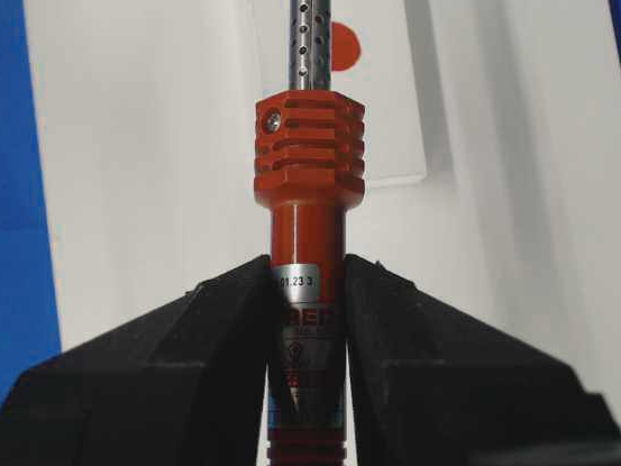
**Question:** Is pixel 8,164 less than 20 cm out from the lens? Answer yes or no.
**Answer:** No.

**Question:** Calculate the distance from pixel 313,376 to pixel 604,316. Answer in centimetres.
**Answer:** Roughly 16.9 cm.

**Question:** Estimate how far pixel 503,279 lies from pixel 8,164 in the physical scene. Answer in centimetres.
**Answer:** Roughly 19.2 cm.

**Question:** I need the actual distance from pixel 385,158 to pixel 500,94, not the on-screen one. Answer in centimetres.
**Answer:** Roughly 6.0 cm.

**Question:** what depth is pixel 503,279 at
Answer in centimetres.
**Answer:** Roughly 27.4 cm.

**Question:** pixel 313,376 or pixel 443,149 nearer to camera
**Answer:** Pixel 313,376.

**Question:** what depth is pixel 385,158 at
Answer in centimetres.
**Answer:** Roughly 26.2 cm.

